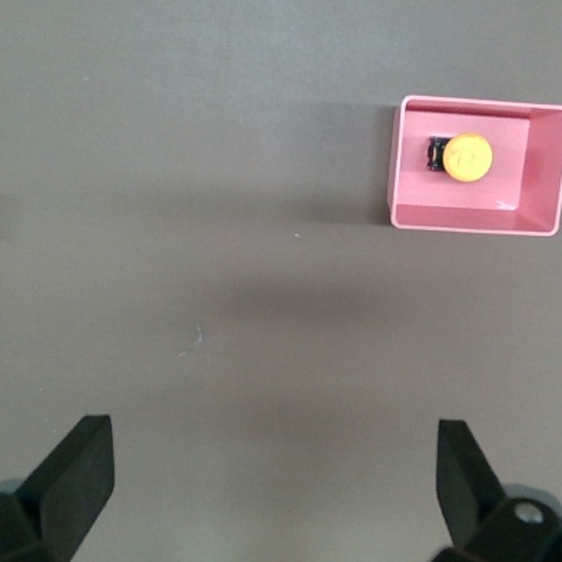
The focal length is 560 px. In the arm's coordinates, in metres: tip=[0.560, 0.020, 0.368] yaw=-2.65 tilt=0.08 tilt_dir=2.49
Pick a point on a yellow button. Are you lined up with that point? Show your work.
Yellow button: at (466, 152)
Going straight down, the gripper lands at: (289, 223)
Error right in the image ≈ 0.141 m
Error up in the image ≈ 0.071 m
Image right, in the arm's axes = (cos(yaw), sin(yaw)) = (cos(-2.65), sin(-2.65)) = (-0.882, -0.472)
Image up, in the arm's axes = (-sin(yaw), cos(yaw)) = (0.472, -0.882)
Move = error right × image right + error up × image up = 0.141 × (-0.882, -0.472) + 0.071 × (0.472, -0.882) = (-0.091, -0.129) m
Target = tip + move = (0.560, 0.020) + (-0.091, -0.129) = (0.469, -0.109) m
Distance to move = √((-0.091)² + (-0.129)²) = 0.158 m
Lined up (within 0.02 m)? 0.158 ≥ 0.02, so no
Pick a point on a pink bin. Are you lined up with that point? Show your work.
Pink bin: at (518, 198)
Going straight down, the gripper lands at: (289, 223)
Error right in the image ≈ 0.222 m
Error up in the image ≈ 0.022 m
Image right, in the arm's axes = (cos(yaw), sin(yaw)) = (cos(-2.65), sin(-2.65)) = (-0.882, -0.472)
Image up, in the arm's axes = (-sin(yaw), cos(yaw)) = (0.472, -0.882)
Move = error right × image right + error up × image up = 0.222 × (-0.882, -0.472) + 0.022 × (0.472, -0.882) = (-0.185, -0.124) m
Target = tip + move = (0.560, 0.020) + (-0.185, -0.124) = (0.375, -0.104) m
Distance to move = √((-0.185)² + (-0.124)²) = 0.223 m
Lined up (within 0.02 m)? 0.223 ≥ 0.02, so no
